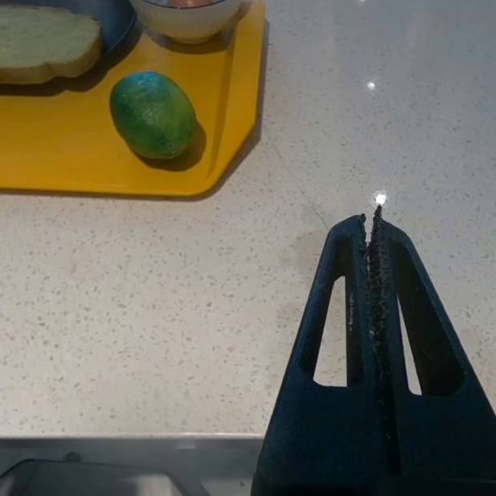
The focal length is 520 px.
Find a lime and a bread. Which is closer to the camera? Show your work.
Lime: at (152, 109), depth ≈ 39.2 cm
Bread: at (6, 42), depth ≈ 45.3 cm
Comparison: 39.2 < 45.3
Closer to the camera: lime
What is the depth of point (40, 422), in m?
0.325
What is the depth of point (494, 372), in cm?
35.1
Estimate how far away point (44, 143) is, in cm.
43.9
